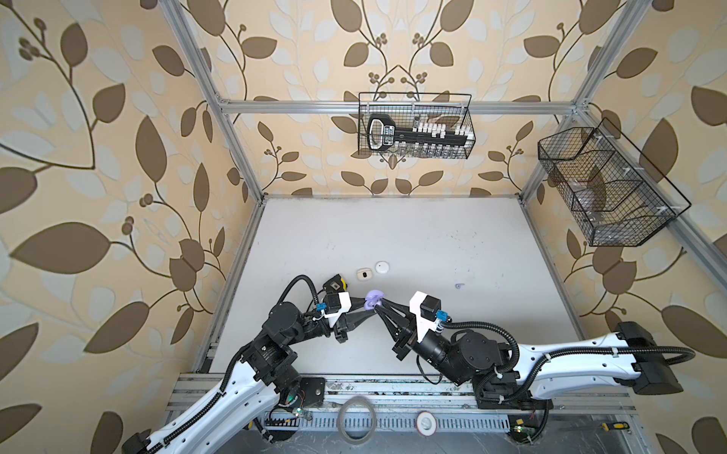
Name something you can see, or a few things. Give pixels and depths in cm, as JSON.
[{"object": "white earbud charging case", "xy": [382, 267], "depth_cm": 98.4}, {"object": "yellow handled screwdriver", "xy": [606, 427], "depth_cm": 69.5}, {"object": "grey tape roll", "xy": [358, 400], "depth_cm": 69.8}]
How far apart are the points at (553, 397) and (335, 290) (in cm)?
62.1
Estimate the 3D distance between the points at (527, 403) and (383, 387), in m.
0.351
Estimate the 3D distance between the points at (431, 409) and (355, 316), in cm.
37.4
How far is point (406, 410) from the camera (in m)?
0.729
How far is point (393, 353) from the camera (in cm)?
53.2
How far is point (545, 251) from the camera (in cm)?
109.6
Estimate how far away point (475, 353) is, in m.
0.441
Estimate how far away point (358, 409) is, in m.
0.730
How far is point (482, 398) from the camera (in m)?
0.483
